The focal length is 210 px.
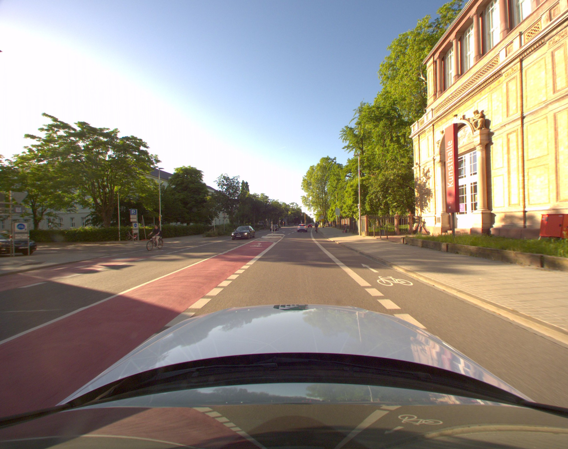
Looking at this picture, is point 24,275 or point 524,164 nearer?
point 24,275

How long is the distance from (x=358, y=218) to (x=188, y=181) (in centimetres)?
3332

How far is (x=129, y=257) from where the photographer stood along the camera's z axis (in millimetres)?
11094

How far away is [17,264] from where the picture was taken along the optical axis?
10137mm

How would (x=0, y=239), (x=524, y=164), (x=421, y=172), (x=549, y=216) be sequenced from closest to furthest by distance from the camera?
(x=549, y=216)
(x=524, y=164)
(x=0, y=239)
(x=421, y=172)

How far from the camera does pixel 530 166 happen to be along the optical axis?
10503 millimetres

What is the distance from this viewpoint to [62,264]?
9.54 meters

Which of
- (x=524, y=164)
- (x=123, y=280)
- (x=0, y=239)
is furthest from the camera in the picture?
(x=0, y=239)

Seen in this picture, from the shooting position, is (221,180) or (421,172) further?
(221,180)

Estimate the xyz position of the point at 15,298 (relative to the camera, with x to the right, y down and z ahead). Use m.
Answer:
(-5.96, 1.62, 4.66)

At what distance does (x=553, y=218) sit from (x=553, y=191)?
153cm

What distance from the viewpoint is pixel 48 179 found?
73.7 feet

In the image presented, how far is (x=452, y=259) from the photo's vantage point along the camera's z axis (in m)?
7.46

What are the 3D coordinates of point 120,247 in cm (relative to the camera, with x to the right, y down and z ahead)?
(-1394, 203, 1771)

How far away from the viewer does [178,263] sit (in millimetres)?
8108

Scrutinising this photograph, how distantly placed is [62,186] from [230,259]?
25.0 metres

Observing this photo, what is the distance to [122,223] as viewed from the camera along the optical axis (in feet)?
102

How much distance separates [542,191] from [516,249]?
640 centimetres

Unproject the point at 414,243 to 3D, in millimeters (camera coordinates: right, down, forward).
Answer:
(7106, 1145, 11936)

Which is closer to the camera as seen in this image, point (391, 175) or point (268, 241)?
point (268, 241)

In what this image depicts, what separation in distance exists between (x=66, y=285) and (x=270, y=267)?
5475 millimetres

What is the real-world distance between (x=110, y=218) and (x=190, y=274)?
28.3 m

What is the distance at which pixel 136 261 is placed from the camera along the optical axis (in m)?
9.34
